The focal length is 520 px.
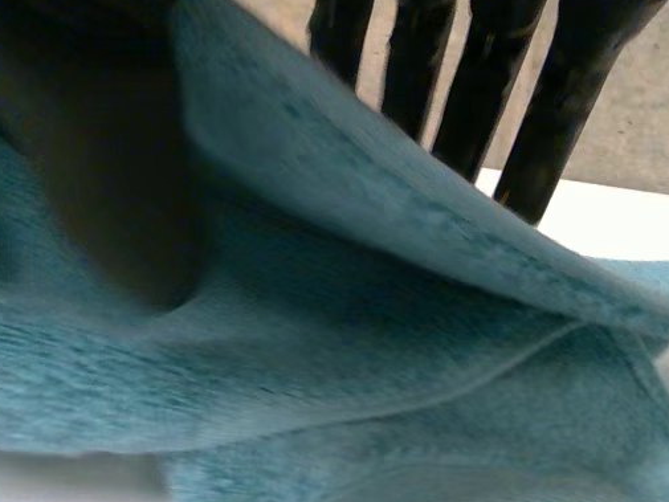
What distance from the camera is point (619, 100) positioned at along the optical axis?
523 mm

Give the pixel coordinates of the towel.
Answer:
(383, 380)

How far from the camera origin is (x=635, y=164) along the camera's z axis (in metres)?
0.531

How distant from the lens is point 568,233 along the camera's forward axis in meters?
0.419

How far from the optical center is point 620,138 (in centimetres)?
53.2
